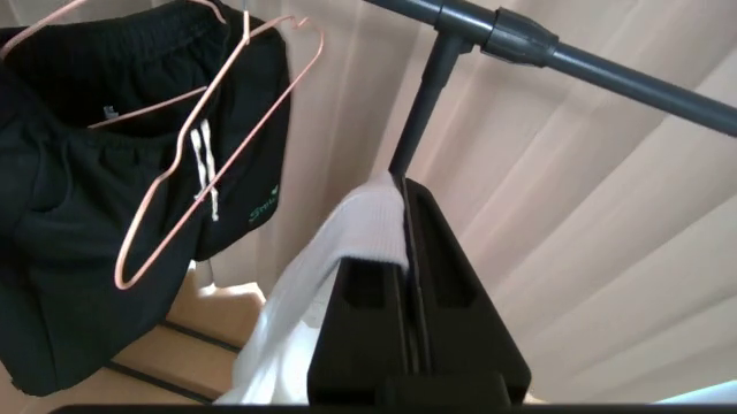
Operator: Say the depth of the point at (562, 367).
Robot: Roughly 110 cm from the viewpoint.
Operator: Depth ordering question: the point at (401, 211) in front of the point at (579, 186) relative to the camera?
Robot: yes
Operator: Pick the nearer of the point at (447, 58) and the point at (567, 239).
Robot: Pretty sure it's the point at (447, 58).
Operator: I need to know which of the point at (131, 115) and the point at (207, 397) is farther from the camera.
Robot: The point at (207, 397), it's more distant.
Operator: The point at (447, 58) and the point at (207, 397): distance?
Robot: Roughly 116 cm.
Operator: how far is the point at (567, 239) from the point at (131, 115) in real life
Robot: 77 cm
